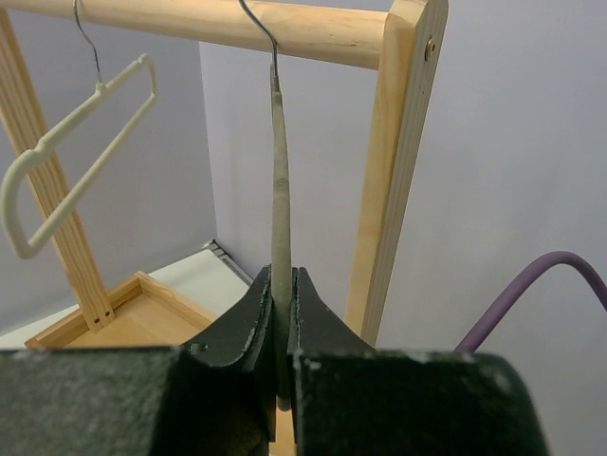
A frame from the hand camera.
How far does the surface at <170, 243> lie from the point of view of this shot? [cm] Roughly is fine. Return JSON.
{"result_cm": 91}
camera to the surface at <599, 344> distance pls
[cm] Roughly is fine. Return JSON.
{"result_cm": 38}
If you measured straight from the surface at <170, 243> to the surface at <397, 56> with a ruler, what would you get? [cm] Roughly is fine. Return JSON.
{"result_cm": 83}
